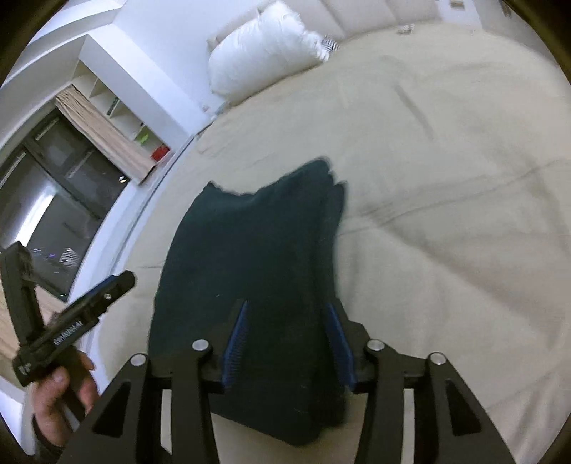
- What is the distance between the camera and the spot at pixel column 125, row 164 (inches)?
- About 70.2in.
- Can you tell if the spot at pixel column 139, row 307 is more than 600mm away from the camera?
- No.
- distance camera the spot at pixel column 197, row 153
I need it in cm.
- About 76.8cm.
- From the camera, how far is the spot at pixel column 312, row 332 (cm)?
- About 11.9cm.
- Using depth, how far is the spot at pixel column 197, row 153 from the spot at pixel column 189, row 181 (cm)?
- About 25.4cm.
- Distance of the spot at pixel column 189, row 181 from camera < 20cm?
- No.
